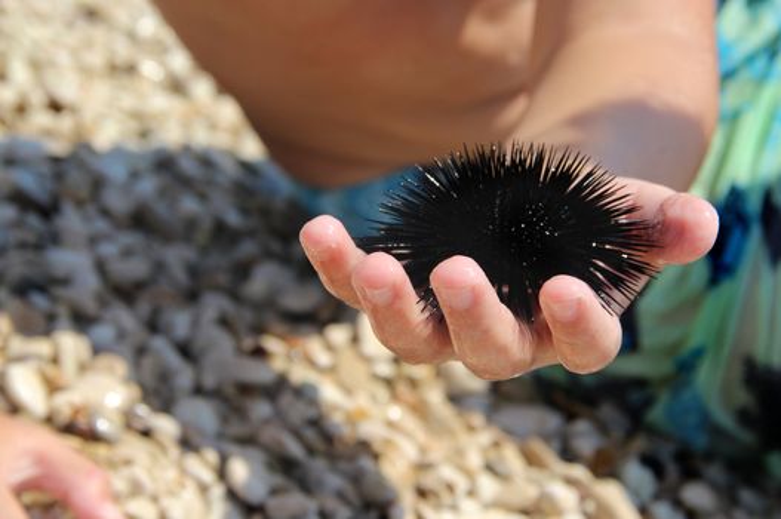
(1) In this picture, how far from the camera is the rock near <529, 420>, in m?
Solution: 0.708
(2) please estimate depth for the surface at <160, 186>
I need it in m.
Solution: 0.782
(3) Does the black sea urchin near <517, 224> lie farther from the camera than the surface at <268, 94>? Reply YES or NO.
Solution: NO
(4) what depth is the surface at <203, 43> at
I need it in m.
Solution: 0.691
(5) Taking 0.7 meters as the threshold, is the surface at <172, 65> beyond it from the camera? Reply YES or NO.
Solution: YES
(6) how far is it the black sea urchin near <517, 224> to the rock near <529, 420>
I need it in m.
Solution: 0.243
